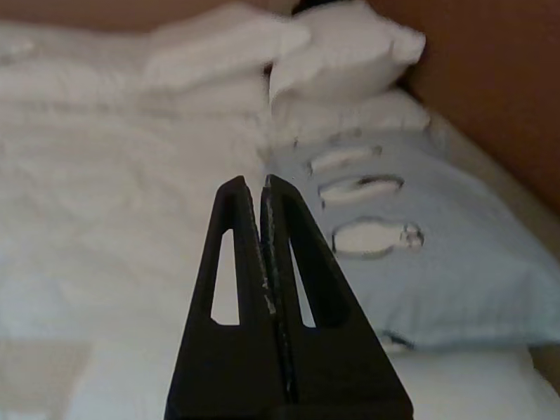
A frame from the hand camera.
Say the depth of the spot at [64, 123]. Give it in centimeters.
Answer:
110.1 cm
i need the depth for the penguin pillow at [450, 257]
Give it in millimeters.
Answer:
564 mm
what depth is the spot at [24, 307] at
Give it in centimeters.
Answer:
56.8 cm
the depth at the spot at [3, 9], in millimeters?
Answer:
2148 mm
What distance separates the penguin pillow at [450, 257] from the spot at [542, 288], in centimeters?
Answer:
10.2 cm
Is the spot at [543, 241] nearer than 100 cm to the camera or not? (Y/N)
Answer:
Y
